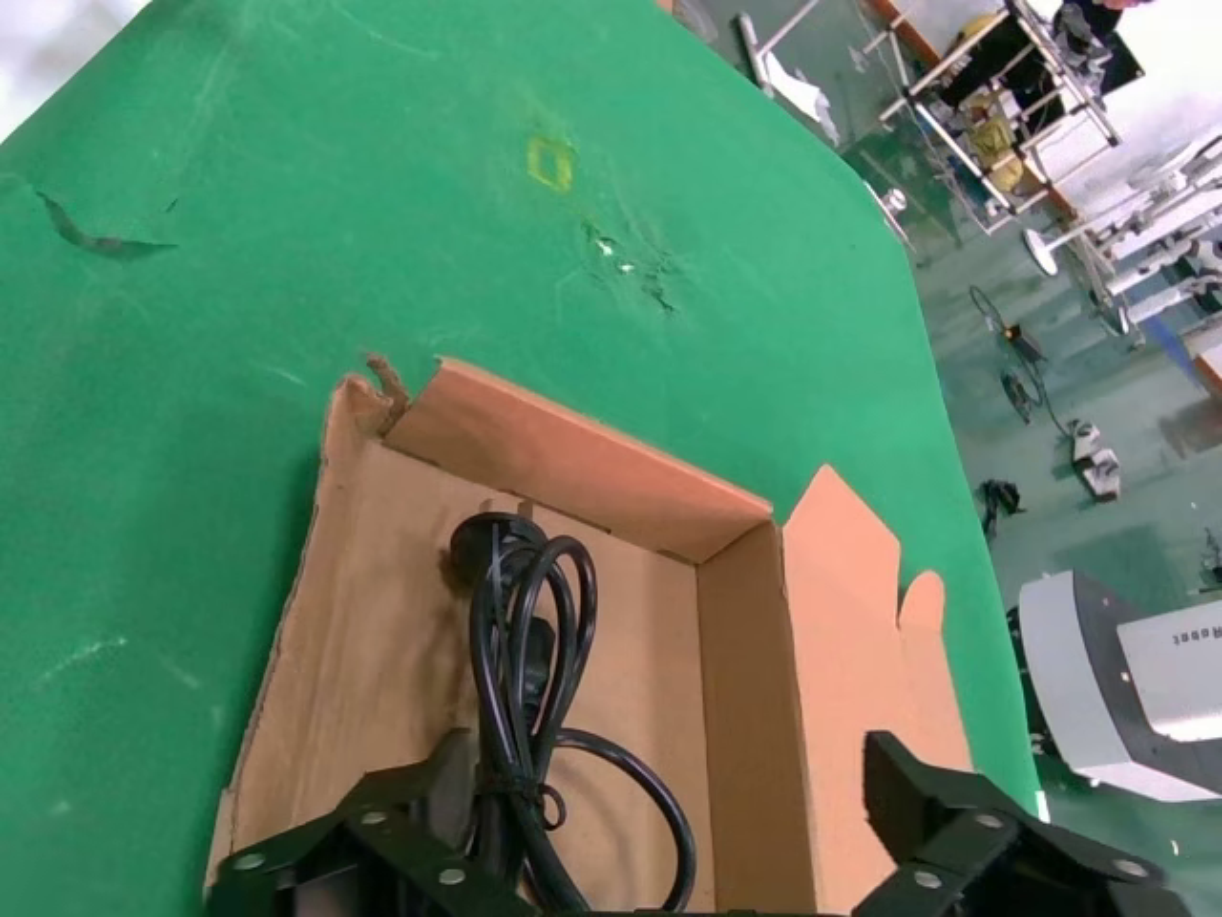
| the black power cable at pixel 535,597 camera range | 0.255 metres. |
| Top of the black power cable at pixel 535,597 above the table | 0.061 metres. |
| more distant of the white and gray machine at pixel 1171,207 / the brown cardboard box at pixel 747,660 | The white and gray machine. |
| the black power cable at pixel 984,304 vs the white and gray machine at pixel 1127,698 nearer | The white and gray machine. |
